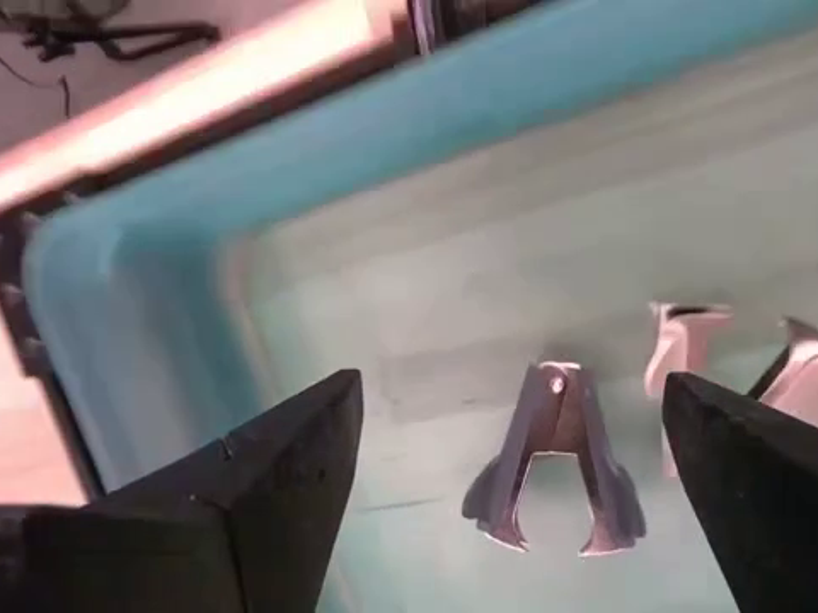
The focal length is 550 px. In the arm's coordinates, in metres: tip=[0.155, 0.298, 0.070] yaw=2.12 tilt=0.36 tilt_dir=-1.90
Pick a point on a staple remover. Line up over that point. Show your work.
Staple remover: pixel (558, 423)
Where the gripper would land: (547, 360)
Gap right in the image ≈ 0.003 m
Gap up in the image ≈ -0.017 m
Image right, in the arm's axes = (cos(yaw), sin(yaw)) = (cos(2.12), sin(2.12)) = (-0.522, 0.853)
Image up, in the arm's axes = (-sin(yaw), cos(yaw)) = (-0.853, -0.522)
Move = gap right × image right + gap up × image up = 0.003 × (-0.522, 0.853) + (-0.017) × (-0.853, -0.522) = (0.013, 0.011) m
New position = tip + move = (0.155, 0.298) + (0.013, 0.011) = (0.168, 0.309) m
Length of the move = √(0.013² + 0.011²) = 0.017 m
Lined up before moving (within 0.02 m)? 0.017 < 0.02, so yes
